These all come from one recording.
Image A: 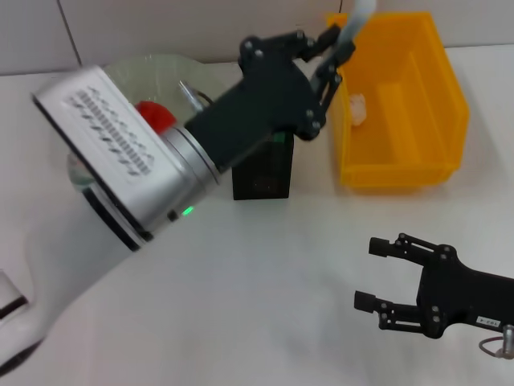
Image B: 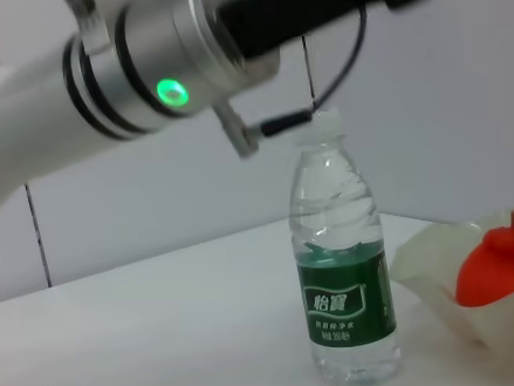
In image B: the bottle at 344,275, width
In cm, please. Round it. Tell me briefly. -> 6 centimetres wide.
